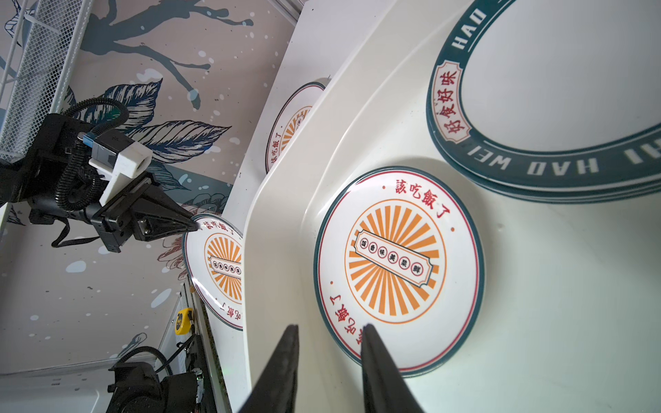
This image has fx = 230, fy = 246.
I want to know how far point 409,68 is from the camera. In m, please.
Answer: 0.231
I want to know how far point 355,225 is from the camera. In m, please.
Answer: 0.270
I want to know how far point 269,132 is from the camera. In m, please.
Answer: 0.519
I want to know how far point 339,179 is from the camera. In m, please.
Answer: 0.299
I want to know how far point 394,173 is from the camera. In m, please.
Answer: 0.238
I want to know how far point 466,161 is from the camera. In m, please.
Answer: 0.175
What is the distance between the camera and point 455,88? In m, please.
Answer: 0.203
